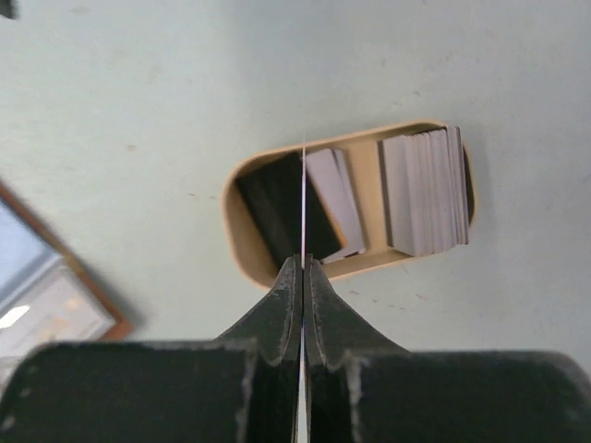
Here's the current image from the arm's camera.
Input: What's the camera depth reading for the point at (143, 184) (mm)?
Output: 310
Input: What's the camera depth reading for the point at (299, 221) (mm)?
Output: 310
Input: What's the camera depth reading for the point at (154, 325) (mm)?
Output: 321
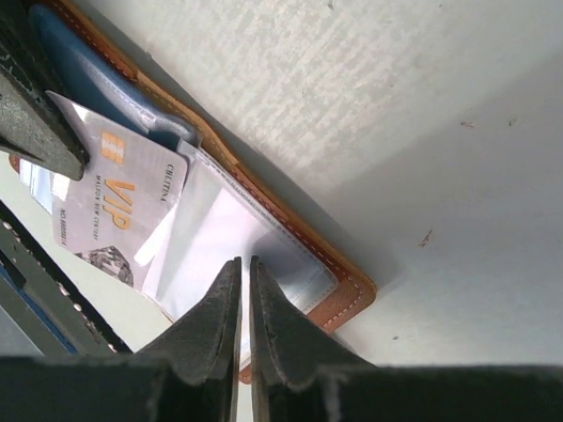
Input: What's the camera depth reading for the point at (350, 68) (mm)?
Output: 112
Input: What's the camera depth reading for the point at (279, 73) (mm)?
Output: 123
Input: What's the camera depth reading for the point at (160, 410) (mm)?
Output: 33
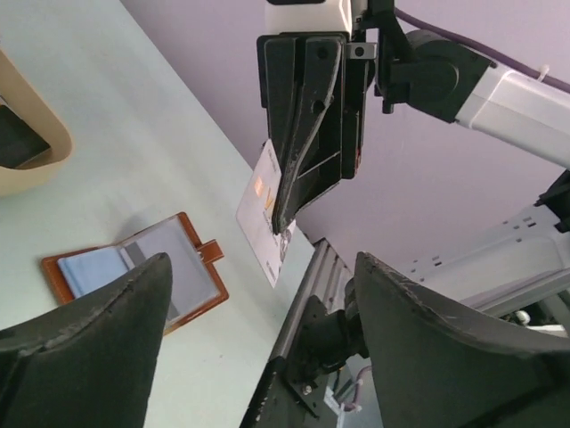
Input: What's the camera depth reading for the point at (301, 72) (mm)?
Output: 248
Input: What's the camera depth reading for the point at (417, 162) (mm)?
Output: 741
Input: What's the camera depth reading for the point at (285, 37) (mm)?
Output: 243
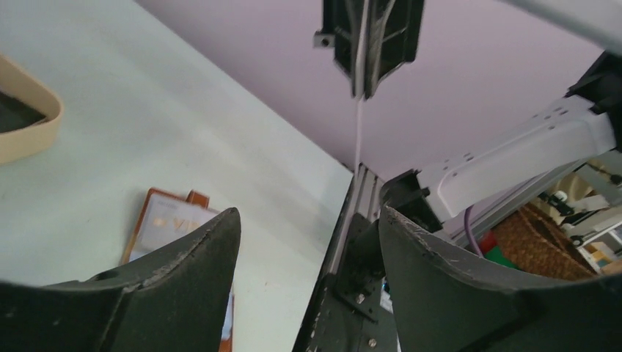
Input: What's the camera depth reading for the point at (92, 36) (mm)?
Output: 481
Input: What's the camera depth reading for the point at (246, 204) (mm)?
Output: 422
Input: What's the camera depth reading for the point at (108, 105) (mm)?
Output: 399
